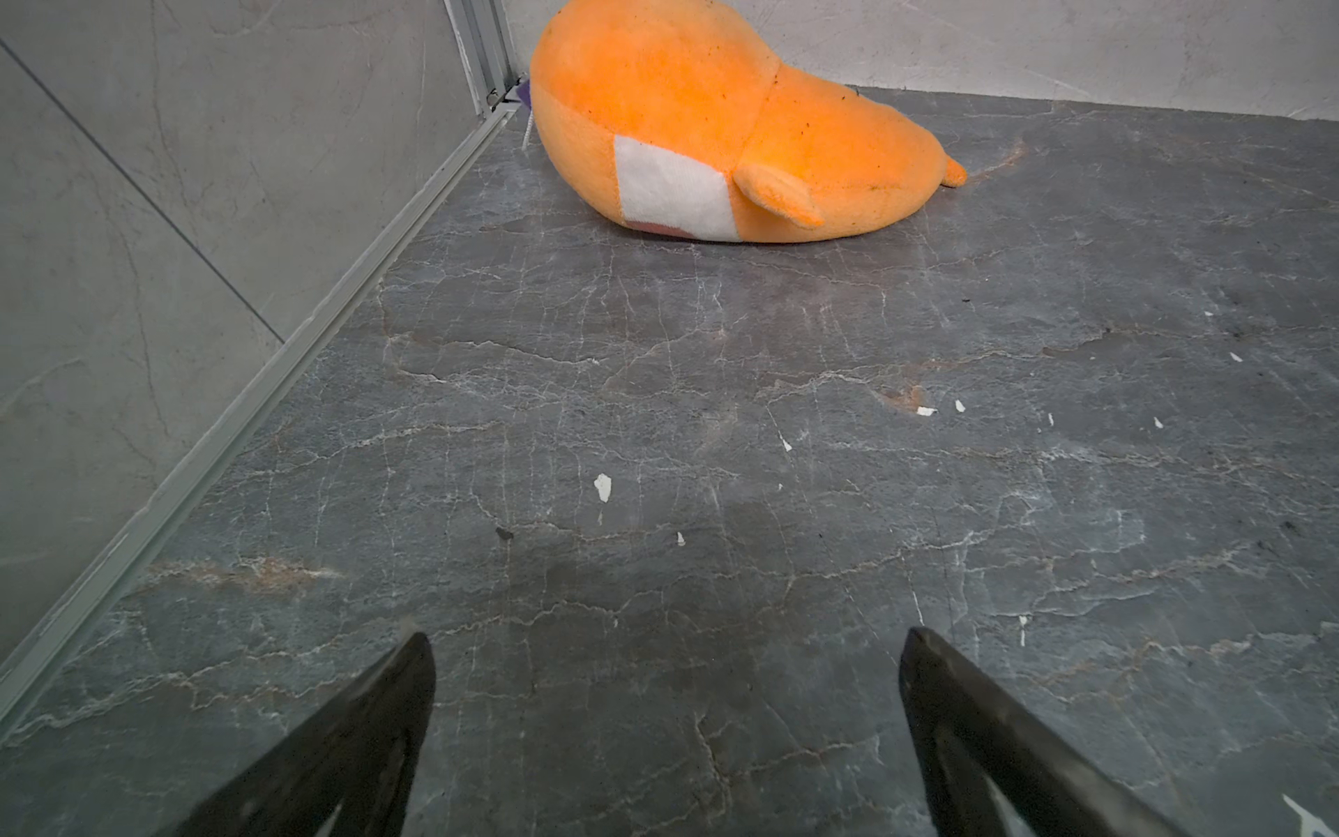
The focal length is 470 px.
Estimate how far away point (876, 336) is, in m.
0.210
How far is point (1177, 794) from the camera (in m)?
0.121
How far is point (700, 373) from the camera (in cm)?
20.2
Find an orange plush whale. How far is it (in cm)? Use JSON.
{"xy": [713, 146], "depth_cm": 19.1}
